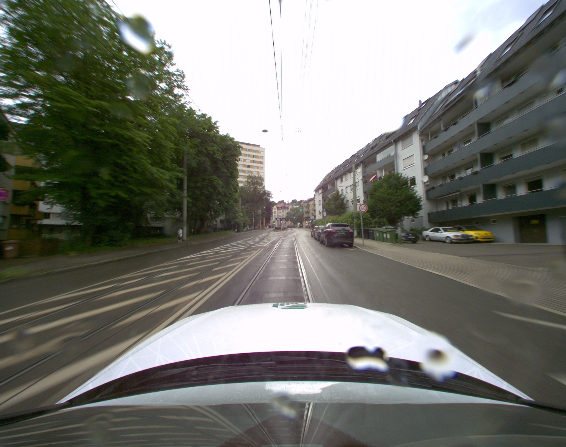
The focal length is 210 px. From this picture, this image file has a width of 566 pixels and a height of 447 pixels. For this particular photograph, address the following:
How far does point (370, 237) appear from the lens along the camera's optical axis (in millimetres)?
19814

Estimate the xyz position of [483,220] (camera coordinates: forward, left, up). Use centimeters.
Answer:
(1964, -1825, 14)

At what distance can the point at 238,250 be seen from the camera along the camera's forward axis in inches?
518

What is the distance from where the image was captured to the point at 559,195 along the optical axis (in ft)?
42.6

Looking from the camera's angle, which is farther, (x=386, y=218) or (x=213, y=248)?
(x=386, y=218)

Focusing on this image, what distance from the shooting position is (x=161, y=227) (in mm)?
47746

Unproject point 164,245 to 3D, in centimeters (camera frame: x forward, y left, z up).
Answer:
(1778, 1030, -196)

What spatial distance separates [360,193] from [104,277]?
37.7 metres

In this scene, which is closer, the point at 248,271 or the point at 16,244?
the point at 248,271

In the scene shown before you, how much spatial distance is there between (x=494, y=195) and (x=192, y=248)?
25.4 meters

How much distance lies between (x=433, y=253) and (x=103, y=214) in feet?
63.8

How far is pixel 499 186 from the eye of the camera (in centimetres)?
1813

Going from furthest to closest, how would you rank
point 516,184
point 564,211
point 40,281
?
point 516,184 > point 564,211 > point 40,281

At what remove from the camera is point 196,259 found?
33.2 feet

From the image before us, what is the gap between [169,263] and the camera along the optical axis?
9.37 m

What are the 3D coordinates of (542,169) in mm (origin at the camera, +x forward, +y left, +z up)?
(14983, -18062, 3655)

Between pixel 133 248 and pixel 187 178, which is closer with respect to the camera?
pixel 133 248

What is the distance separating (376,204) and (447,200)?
8.45 metres

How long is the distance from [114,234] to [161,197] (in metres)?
4.51

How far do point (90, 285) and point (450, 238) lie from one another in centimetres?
2277

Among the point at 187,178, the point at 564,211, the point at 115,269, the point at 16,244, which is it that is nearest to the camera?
the point at 115,269

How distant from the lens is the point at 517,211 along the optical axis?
16.6 m

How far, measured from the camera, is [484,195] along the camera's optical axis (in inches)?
715
